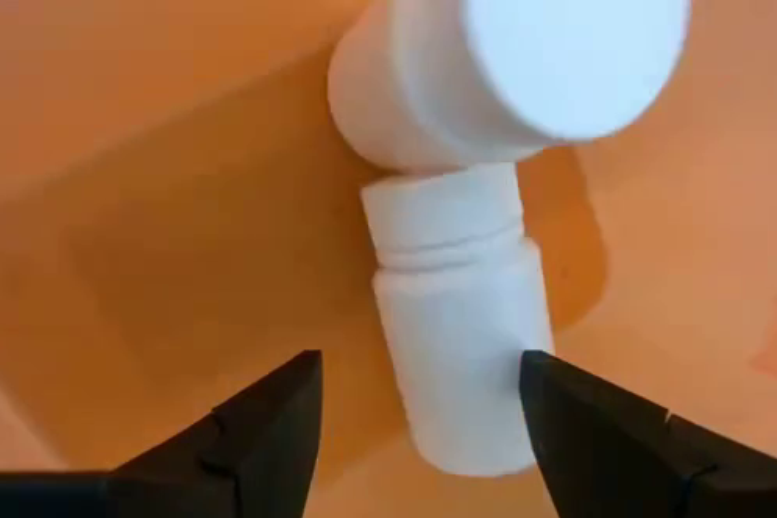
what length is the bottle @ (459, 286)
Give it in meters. 0.070
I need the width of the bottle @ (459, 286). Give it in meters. 0.038
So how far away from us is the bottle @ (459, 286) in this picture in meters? 0.107
